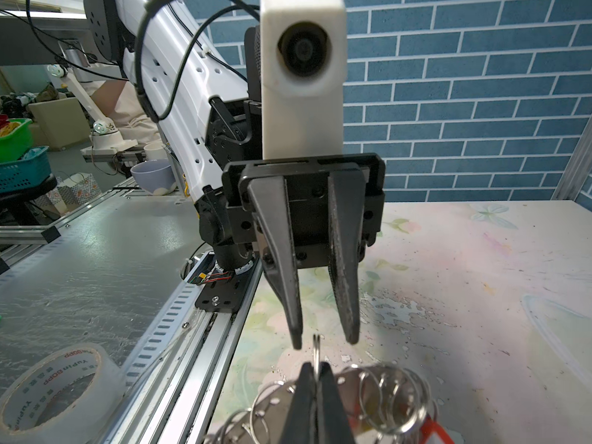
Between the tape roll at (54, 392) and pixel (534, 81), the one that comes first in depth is the tape roll at (54, 392).
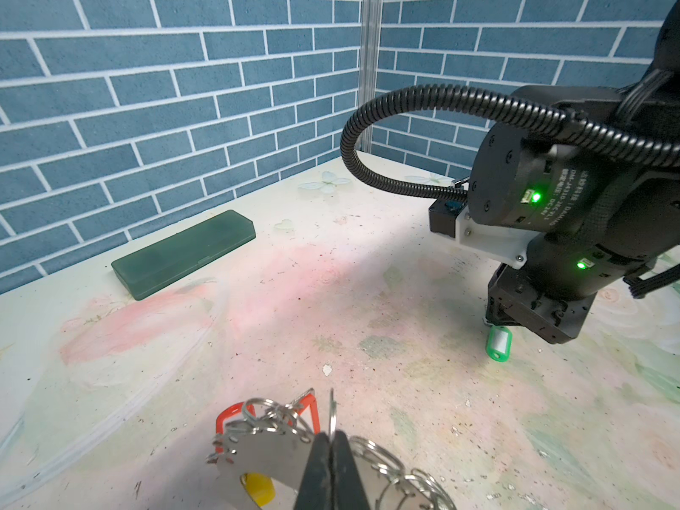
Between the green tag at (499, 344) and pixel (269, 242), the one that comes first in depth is the green tag at (499, 344).
